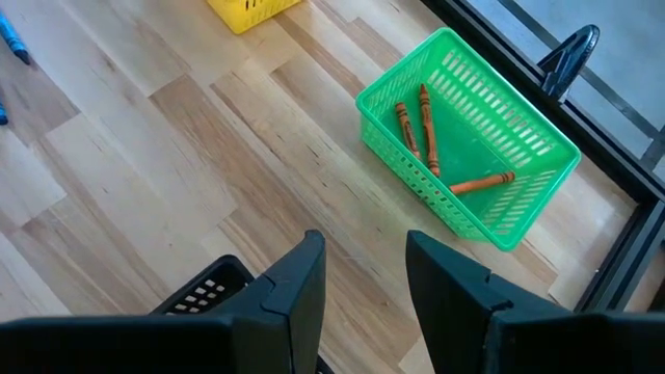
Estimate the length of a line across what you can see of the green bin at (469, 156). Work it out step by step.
Real span ≈ 15.1 cm
Edge pixels: (388, 70), (539, 212)
Span in pixels = √((539 − 388)² + (212 − 70)²) = 207 px
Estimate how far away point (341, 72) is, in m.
0.312
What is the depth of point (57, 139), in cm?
25.1
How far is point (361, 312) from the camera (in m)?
0.256
